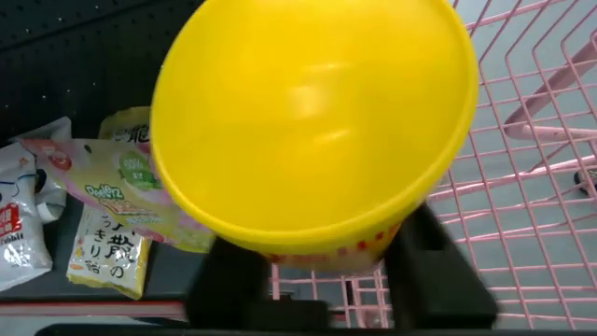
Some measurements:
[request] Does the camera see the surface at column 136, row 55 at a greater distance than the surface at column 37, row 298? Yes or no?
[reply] No
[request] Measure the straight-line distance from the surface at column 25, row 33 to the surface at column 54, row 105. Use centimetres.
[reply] 17.1
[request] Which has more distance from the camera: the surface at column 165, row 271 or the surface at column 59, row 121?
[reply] surface at column 59, row 121
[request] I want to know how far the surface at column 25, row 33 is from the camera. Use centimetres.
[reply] 34.3
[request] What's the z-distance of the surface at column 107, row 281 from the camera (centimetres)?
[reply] 40.2
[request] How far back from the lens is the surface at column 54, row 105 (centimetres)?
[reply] 48.5
